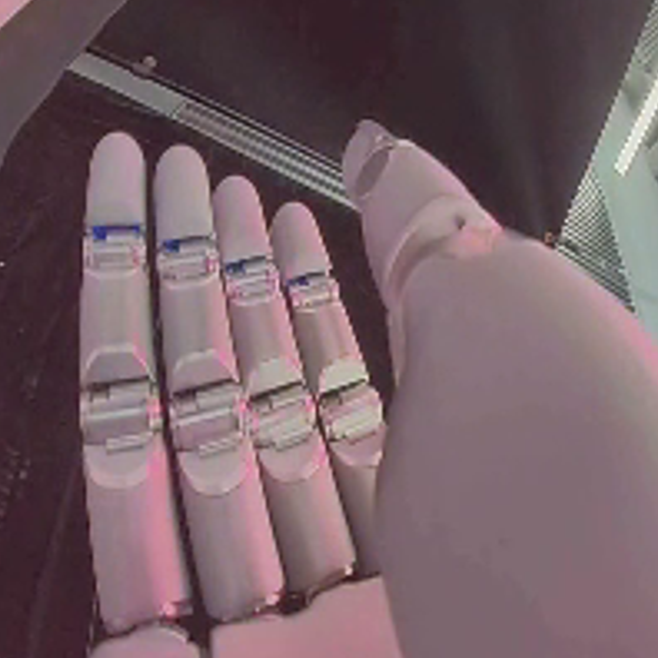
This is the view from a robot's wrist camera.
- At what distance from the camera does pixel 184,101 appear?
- The depth is 37.0 in.
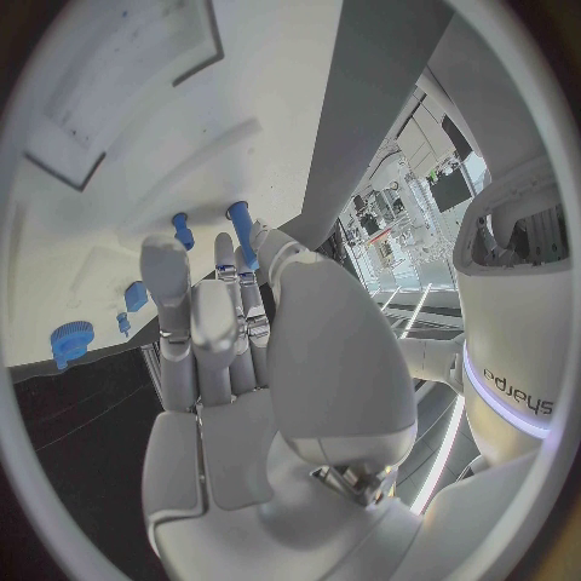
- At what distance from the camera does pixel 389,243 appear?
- The depth is 120.2 in.
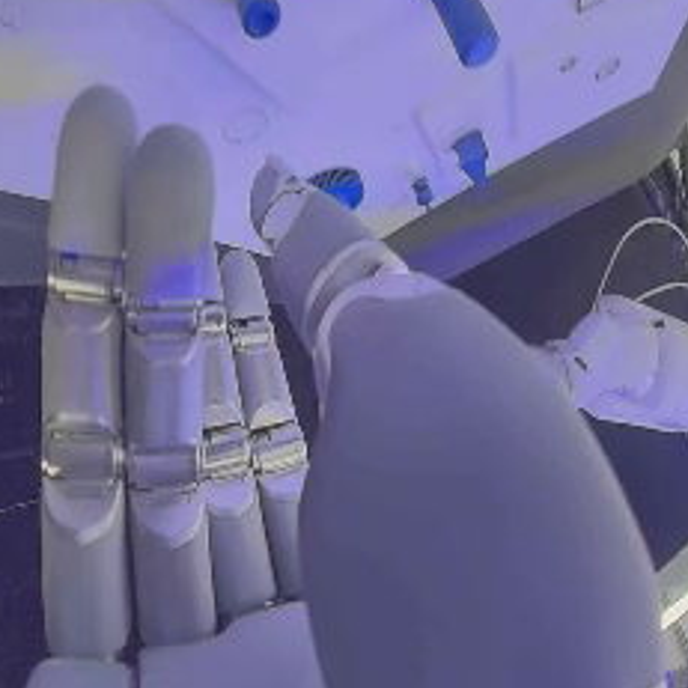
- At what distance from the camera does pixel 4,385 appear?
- The depth is 21.8 in.
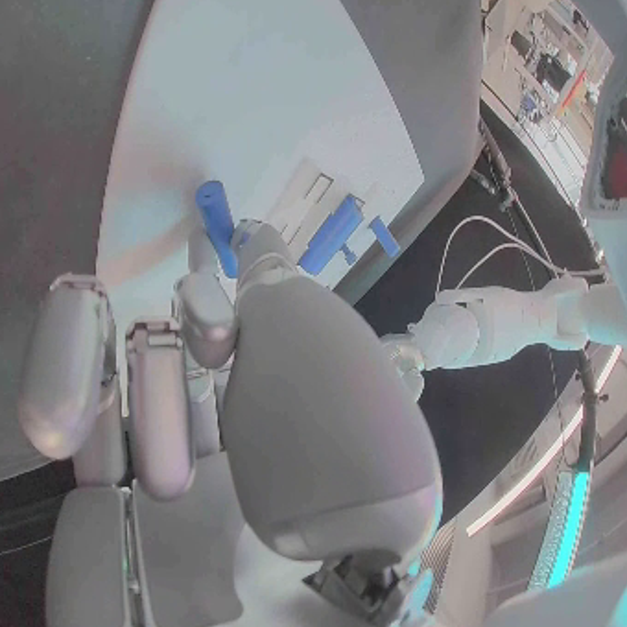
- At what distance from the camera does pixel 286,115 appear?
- The depth is 4.4 in.
